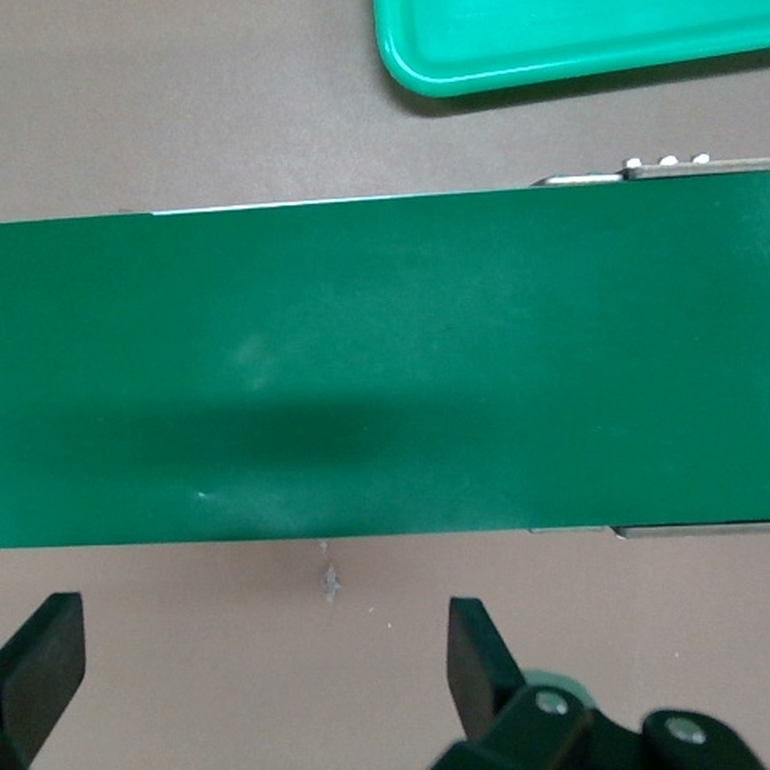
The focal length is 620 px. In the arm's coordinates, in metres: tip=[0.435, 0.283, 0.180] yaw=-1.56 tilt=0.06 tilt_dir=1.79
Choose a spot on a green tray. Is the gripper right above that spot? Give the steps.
Green tray: at (441, 47)
Spot straight below the gripper: (301, 487)
Error right in the picture ~ 0.070 m
Error up in the picture ~ 0.209 m
Picture right, in the arm's axes = (cos(yaw), sin(yaw)) = (cos(-1.56), sin(-1.56)) = (0.011, -1.000)
Picture up, in the arm's axes = (-sin(yaw), cos(yaw)) = (1.000, 0.011)
Move = error right * picture right + error up * picture up = 0.070 * (0.011, -1.000) + 0.209 * (1.000, 0.011) = (0.210, -0.068) m
Goal = tip + move = (0.435, 0.283) + (0.210, -0.068) = (0.645, 0.215) m
Length of the move = sqrt(0.210**2 + (-0.068)**2) = 0.221 m
Lined up (within 0.02 m)? 0.221 >= 0.02, so no
